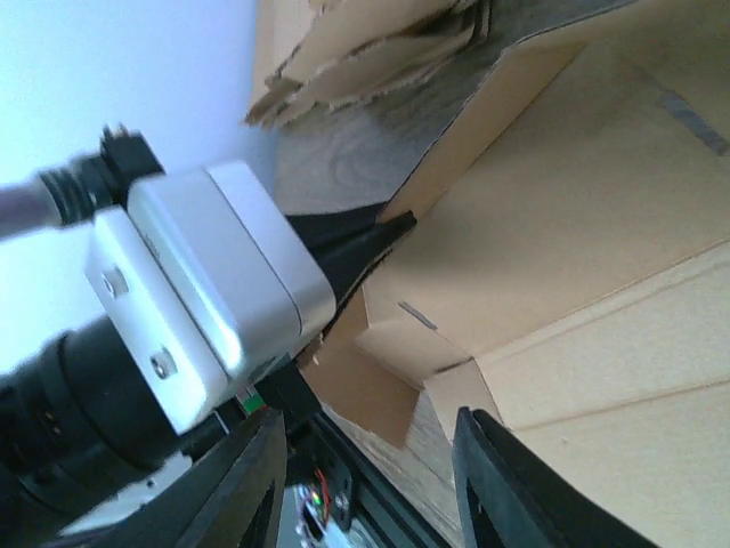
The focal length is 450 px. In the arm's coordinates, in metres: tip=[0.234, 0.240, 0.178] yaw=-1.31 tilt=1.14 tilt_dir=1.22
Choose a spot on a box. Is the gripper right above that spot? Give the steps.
Box: pixel (556, 291)
Going straight down, the gripper lands: right of the image
Offset right in the image ≈ -0.070 m
Offset up in the image ≈ 0.040 m
Image right, in the arm's axes = (cos(yaw), sin(yaw)) = (cos(-1.31), sin(-1.31)) = (0.258, -0.966)
Image up, in the arm's axes = (-sin(yaw), cos(yaw)) = (0.966, 0.258)
Move = offset right × image right + offset up × image up = -0.070 × (0.258, -0.966) + 0.040 × (0.966, 0.258) = (0.021, 0.078) m
New position = tip + move = (0.234, 0.240) + (0.021, 0.078) = (0.255, 0.318) m
Distance to move = √(0.021² + 0.078²) = 0.081 m
Lined up (within 0.02 m)? 0.081 ≥ 0.02, so no
